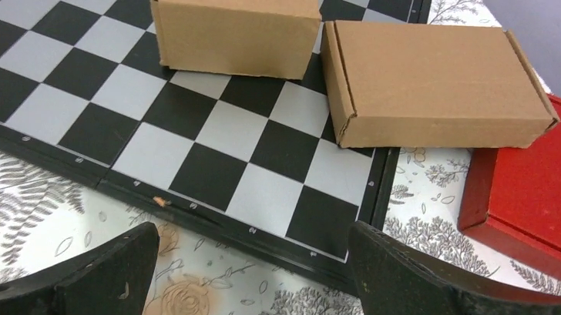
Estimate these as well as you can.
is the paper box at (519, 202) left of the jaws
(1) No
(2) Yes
(1) No
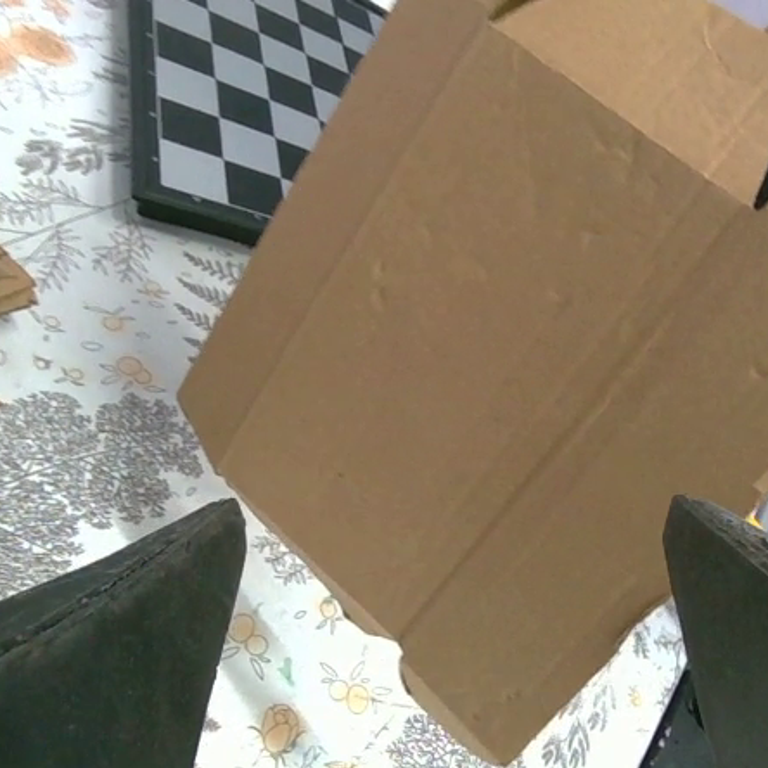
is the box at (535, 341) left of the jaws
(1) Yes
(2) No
(2) No
